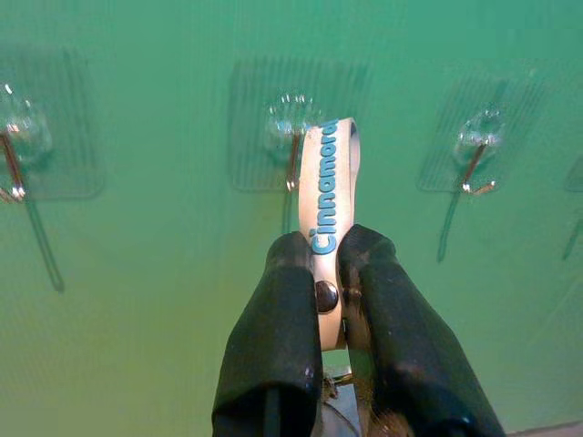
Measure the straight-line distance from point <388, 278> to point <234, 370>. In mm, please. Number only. 33
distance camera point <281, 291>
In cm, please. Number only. 7
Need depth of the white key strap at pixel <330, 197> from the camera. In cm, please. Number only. 9
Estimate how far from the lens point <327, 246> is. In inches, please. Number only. 4
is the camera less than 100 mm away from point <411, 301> Yes.
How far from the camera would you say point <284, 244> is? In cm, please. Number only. 9
